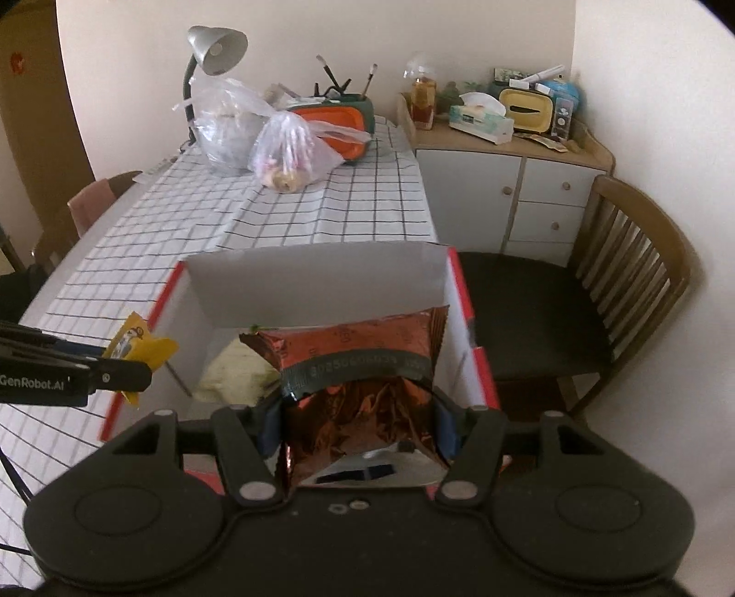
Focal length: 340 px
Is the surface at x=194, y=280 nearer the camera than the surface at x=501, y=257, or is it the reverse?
The surface at x=194, y=280
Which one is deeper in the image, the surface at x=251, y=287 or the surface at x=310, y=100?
The surface at x=310, y=100
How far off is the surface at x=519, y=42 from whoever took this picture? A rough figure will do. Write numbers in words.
Seven hundred forty-four millimetres
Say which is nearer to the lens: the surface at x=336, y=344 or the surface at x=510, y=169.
The surface at x=336, y=344
